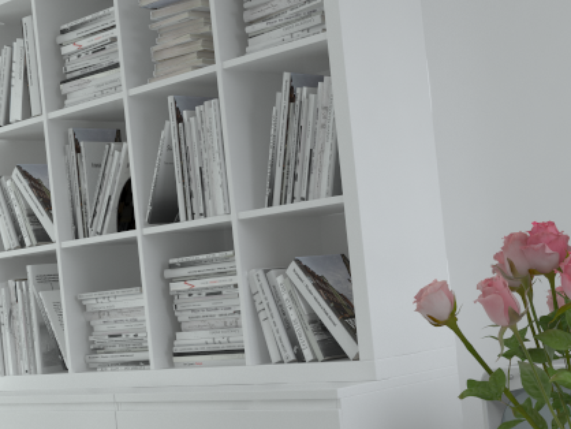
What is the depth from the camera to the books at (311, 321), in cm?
296.4
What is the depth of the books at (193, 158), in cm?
323.4
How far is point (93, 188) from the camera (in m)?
3.58
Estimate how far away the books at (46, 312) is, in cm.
372.0
